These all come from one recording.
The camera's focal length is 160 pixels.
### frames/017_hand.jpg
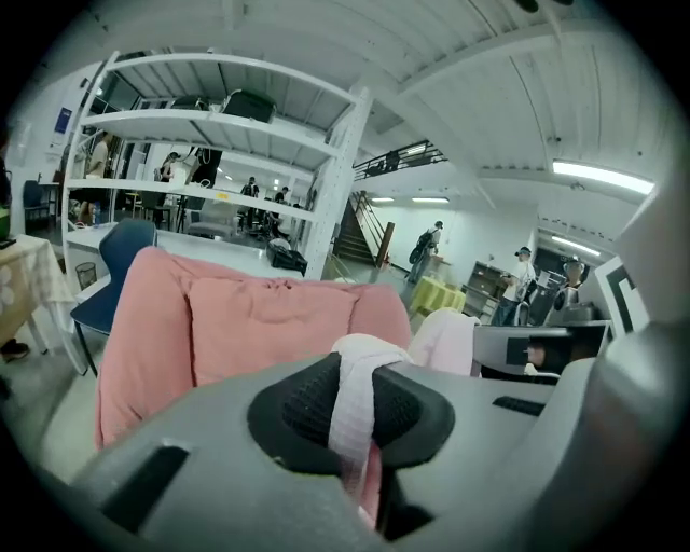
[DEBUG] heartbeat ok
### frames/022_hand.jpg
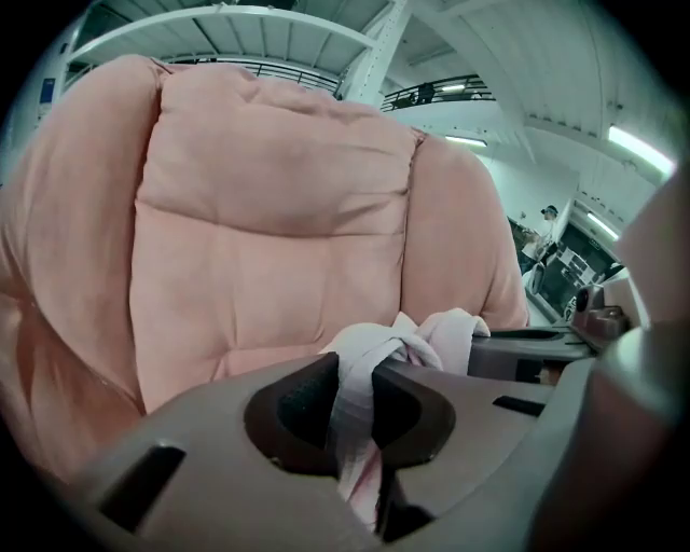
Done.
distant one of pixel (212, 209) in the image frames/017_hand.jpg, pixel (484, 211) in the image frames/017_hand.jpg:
pixel (484, 211) in the image frames/017_hand.jpg
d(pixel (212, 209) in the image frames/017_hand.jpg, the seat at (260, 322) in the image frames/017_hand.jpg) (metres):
1.96
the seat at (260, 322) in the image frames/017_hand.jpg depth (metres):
0.29
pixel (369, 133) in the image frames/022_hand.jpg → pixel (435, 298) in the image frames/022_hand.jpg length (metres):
0.22
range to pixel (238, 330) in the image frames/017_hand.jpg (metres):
0.26
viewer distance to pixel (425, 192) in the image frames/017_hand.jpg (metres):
4.03
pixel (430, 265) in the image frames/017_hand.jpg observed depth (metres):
3.70
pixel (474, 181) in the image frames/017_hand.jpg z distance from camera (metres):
2.21
